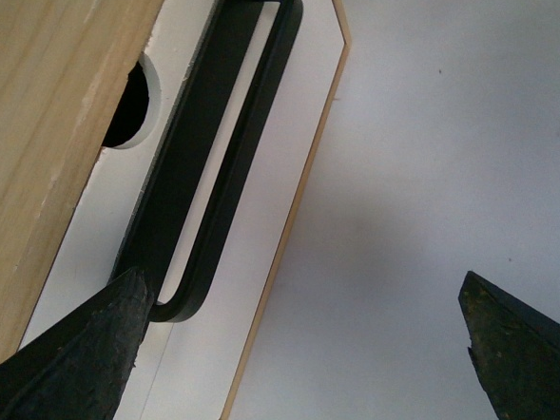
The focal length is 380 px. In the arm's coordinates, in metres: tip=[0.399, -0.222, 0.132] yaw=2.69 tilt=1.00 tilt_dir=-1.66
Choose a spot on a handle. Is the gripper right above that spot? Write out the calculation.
Handle: pixel (169, 199)
Spot straight below the gripper: (409, 335)
Offset right in the picture ≈ -0.067 m
Offset up in the picture ≈ 0.046 m
Picture right, in the arm's axes = (cos(yaw), sin(yaw)) = (cos(2.69), sin(2.69)) = (-0.900, 0.436)
Picture up, in the arm's axes = (-sin(yaw), cos(yaw)) = (-0.436, -0.900)
Move = offset right × picture right + offset up × picture up = -0.067 × (-0.900, 0.436) + 0.046 × (-0.436, -0.900) = (0.040, -0.071) m
New position = tip + move = (0.399, -0.222) + (0.040, -0.071) = (0.439, -0.293) m
Length of the move = √(0.040² + (-0.071)²) = 0.081 m
Lined up (within 0.02 m)? 0.081 ≥ 0.02, so no
